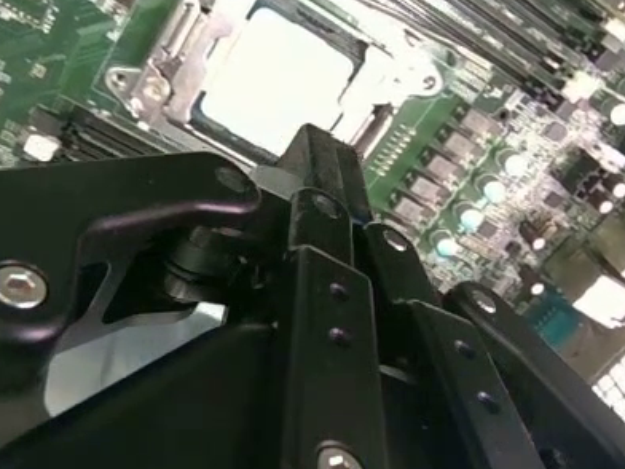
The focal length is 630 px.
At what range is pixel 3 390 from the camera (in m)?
0.069

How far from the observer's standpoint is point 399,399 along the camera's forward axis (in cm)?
9.0

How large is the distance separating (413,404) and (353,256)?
39mm

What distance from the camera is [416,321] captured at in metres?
0.100

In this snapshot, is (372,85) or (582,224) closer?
(372,85)

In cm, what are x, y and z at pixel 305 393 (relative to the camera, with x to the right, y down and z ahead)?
(-0.1, 1.8, 7.2)

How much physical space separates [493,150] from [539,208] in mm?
34

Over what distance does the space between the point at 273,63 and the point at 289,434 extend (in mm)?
166

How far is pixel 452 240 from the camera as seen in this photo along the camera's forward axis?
0.255m

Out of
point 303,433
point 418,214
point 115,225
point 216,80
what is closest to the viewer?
point 303,433

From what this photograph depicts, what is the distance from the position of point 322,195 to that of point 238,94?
0.103 m

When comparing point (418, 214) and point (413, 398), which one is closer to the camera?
point (413, 398)

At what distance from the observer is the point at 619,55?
211mm

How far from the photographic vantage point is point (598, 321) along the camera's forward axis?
0.881 ft

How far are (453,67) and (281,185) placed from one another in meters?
0.121

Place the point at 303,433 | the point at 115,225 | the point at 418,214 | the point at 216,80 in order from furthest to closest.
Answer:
1. the point at 418,214
2. the point at 216,80
3. the point at 115,225
4. the point at 303,433

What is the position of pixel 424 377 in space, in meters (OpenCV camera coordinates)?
(0.016, 0.020, 0.092)

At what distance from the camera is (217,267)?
11.0cm

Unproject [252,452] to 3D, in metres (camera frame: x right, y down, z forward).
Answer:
(-0.007, 0.024, 0.071)

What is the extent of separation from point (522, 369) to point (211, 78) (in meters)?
0.148

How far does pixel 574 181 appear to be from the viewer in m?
0.252

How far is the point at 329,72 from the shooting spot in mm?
215

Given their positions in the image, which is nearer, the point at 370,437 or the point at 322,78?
the point at 370,437
